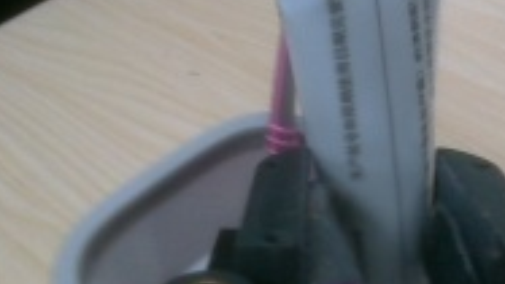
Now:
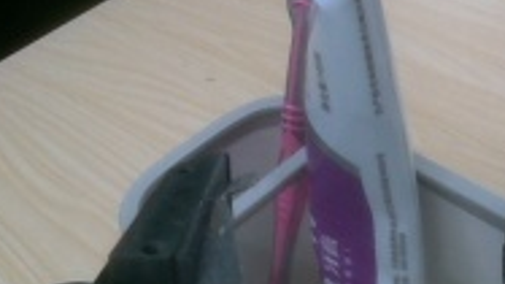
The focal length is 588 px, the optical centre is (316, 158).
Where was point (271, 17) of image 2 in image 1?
[264, 5]
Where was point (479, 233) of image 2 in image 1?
out of view
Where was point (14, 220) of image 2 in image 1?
out of view
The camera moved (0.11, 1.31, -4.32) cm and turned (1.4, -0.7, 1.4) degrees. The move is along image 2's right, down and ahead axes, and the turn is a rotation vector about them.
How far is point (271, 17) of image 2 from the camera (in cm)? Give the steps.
Same point in image 1: (264, 5)
Lens distortion: small
With the camera's turn undone = (264, 5) rotated by (-1.4, 0.7, -1.4) degrees = (268, 22)
Disparity in y = 22 - 17 = 5 px, too small to triangulate
Estimated depth ≈ 46.5 cm
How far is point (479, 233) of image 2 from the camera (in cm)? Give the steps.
Same point in image 1: out of view, so can't triangulate
Estimated depth ≈ 16.2 cm
